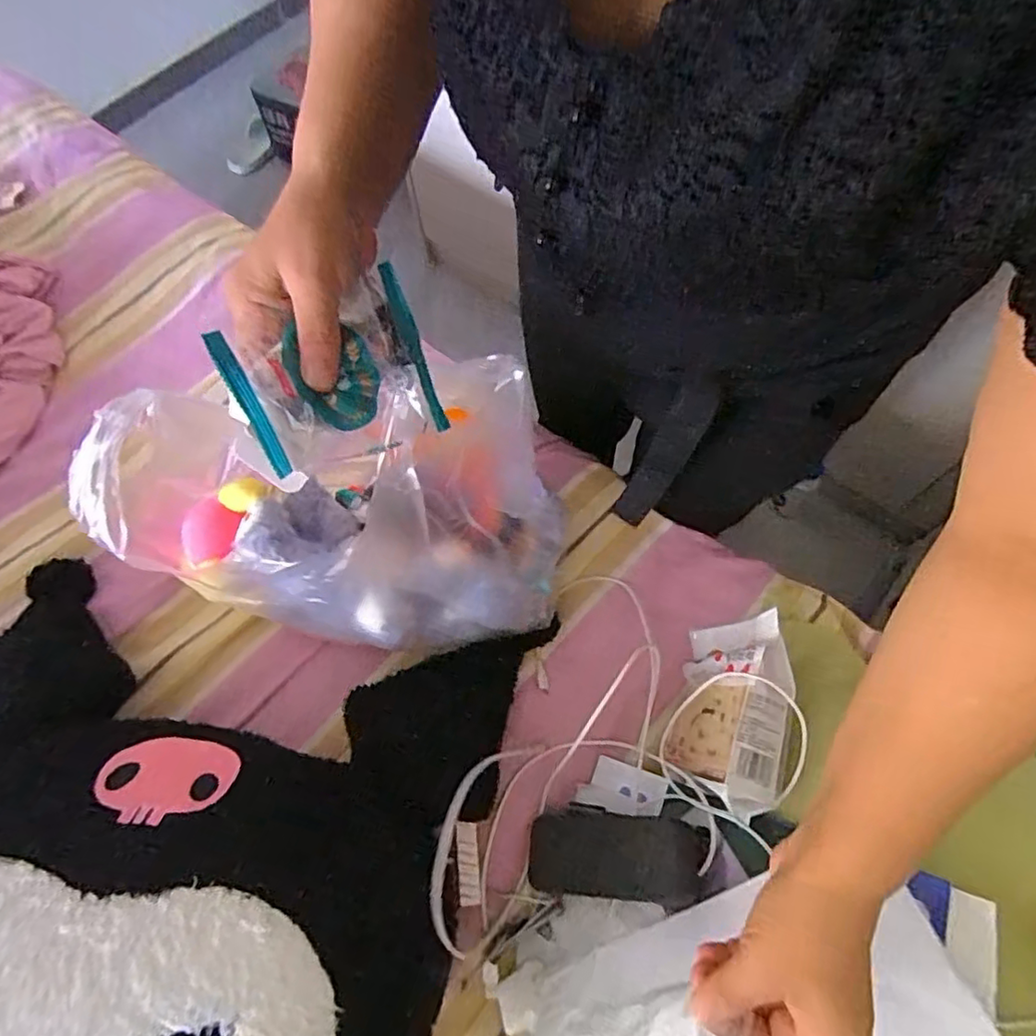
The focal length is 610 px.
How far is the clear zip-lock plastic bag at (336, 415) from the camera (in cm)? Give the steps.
Opposite edges: (290, 325), (360, 496)
Actual size ≈ 10.2 cm
Apparent size = √((360 - 290)² + (496 - 325)²) = 185 px
Distance from the camera = focal length × actual size / apparent size = 610 × 10.2 / 185 = 33.6 cm
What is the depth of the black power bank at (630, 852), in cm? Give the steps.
Opposite edges: (528, 855), (706, 878)
Actual size ≈ 16.0 cm
Apparent size = √((706 - 528)² + (878 - 855)²) = 179 px
Distance from the camera = focal length × actual size / apparent size = 610 × 16.0 / 179 = 54.5 cm
